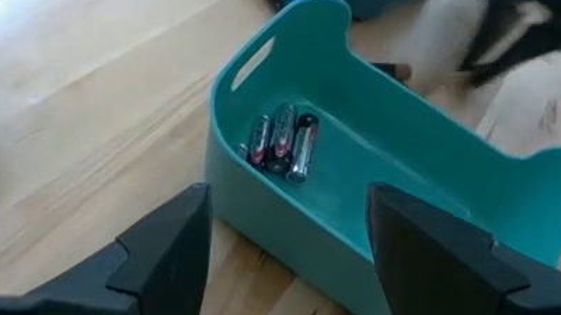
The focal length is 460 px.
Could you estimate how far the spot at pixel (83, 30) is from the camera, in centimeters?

I'd say 30.1 centimeters.

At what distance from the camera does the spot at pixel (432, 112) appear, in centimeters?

Maybe 30.2 centimeters.

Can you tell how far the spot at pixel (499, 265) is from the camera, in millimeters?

The spot at pixel (499, 265) sits about 70 millimeters away.

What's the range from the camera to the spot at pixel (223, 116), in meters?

0.260 meters, roughly.

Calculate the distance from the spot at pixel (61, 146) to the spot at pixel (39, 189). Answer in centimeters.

Roughly 2.9 centimeters in a straight line.

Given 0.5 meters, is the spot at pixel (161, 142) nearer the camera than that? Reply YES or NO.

YES

